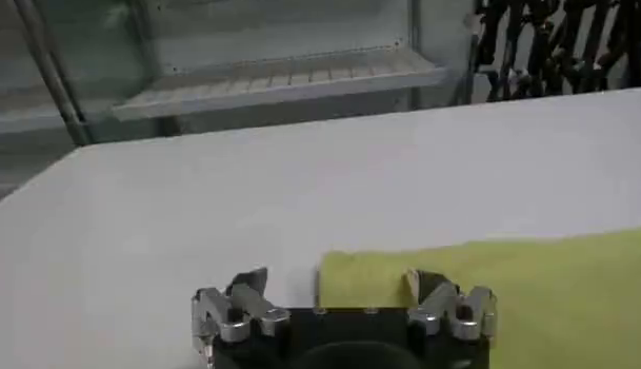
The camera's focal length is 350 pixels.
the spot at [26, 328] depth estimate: 225 millimeters
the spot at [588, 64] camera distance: 1039 millimeters
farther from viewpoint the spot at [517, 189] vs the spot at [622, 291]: the spot at [517, 189]
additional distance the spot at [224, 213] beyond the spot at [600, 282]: 110 millimeters
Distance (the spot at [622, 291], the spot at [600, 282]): 11 millimeters
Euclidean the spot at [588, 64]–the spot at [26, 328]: 1360 millimeters
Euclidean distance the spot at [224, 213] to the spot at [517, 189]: 269 millimeters
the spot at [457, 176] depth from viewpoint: 342 millimeters
